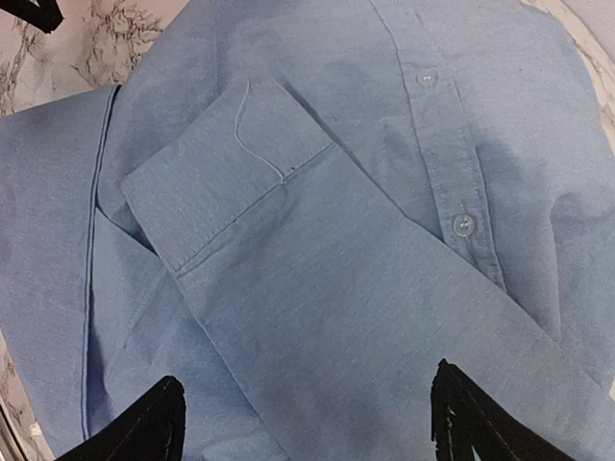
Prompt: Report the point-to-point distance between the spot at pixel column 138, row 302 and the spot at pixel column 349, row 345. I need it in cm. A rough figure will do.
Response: About 11 cm

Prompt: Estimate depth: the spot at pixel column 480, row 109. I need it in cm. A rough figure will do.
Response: About 15 cm

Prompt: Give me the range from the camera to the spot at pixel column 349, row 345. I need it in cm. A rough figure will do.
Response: About 15 cm

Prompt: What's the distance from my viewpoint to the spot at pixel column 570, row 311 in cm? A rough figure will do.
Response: About 15 cm

